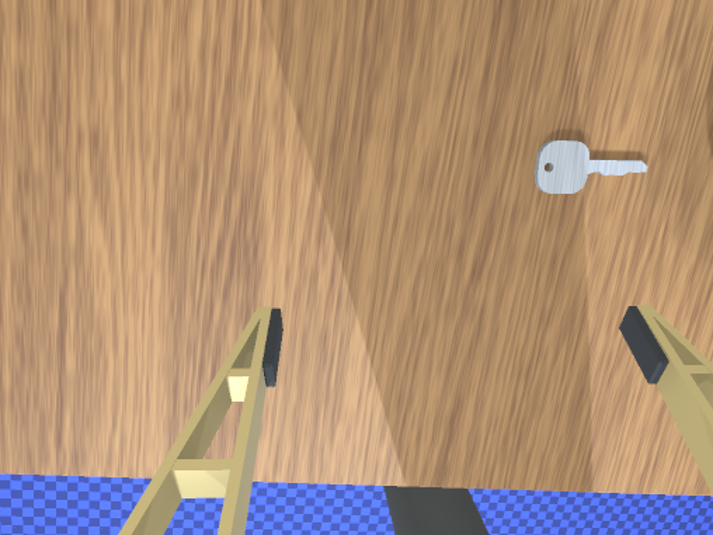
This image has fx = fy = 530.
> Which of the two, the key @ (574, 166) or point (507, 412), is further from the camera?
point (507, 412)
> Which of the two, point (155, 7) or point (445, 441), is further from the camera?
point (445, 441)
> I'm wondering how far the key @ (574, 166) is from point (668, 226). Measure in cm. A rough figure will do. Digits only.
6
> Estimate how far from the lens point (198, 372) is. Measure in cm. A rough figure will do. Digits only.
23
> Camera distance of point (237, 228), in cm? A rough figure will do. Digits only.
22
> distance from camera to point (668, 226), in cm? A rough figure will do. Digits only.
24
